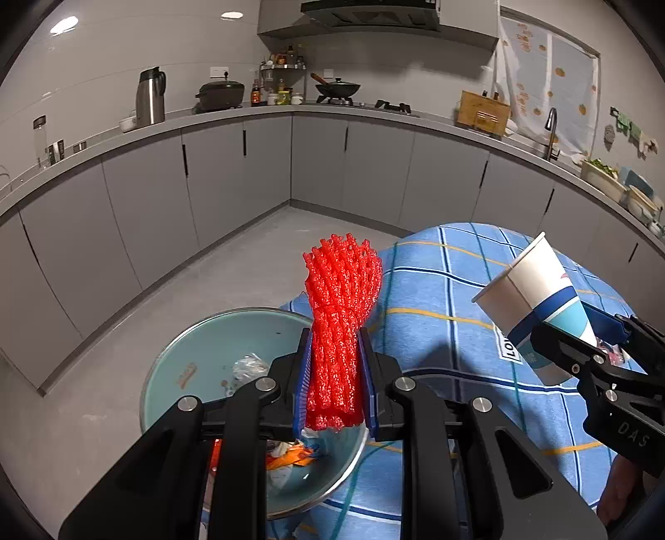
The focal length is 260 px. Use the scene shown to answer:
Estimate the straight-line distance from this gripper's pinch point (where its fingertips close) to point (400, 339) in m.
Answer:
0.14

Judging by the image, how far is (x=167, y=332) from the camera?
0.90 metres

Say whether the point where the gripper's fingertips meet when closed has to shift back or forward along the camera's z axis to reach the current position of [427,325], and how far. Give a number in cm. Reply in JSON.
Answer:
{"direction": "forward", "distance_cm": 12.5}

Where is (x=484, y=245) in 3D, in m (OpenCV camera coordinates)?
(0.278, -0.051, 0.410)

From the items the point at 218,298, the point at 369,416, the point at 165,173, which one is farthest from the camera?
the point at 218,298

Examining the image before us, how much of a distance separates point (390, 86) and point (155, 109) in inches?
63.33

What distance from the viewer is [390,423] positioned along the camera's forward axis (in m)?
0.06

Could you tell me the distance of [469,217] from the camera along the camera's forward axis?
131.0 cm

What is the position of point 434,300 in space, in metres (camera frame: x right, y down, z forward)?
(0.120, 0.032, 0.287)

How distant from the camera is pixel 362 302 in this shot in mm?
128

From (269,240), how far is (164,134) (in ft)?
2.91

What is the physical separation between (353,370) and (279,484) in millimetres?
293

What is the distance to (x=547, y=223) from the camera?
106.6 centimetres

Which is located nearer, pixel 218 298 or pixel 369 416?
pixel 369 416

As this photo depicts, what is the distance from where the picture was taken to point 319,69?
5.416 feet

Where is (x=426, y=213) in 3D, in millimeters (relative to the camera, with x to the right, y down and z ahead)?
(556, -358, 1435)

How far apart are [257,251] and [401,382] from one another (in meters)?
1.42

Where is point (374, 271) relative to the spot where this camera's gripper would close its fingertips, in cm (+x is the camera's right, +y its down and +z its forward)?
(2.4, -3.5, 1.5)

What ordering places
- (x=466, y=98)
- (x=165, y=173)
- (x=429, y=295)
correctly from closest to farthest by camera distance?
(x=429, y=295), (x=165, y=173), (x=466, y=98)

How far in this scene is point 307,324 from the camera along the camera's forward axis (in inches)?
10.70

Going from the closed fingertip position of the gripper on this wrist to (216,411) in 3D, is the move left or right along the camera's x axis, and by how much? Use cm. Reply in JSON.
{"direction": "left", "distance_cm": 3.7}

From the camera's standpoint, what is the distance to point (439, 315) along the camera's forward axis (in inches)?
10.50

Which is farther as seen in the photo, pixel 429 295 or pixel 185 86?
pixel 185 86

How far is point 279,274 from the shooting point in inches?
50.16

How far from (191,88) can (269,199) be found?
1.01 meters

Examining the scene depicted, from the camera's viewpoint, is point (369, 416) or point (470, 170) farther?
point (470, 170)

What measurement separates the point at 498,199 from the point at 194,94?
2.02m
